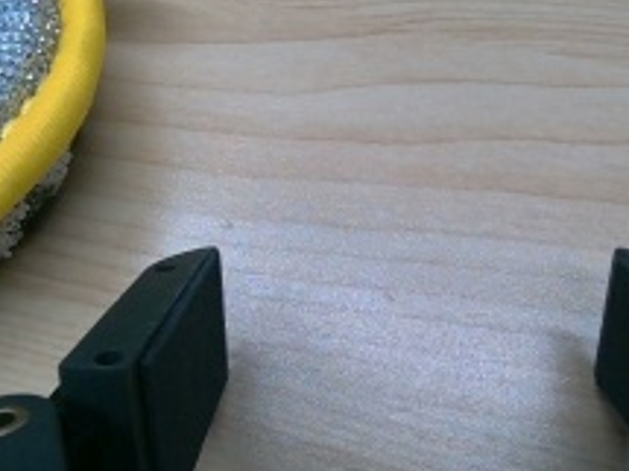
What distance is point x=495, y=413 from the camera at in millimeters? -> About 102 mm.
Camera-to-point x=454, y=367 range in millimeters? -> About 107 mm.
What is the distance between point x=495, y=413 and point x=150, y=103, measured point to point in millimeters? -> About 96 mm.
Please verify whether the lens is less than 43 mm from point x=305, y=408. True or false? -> False.
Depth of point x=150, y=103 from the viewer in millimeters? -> About 143 mm.
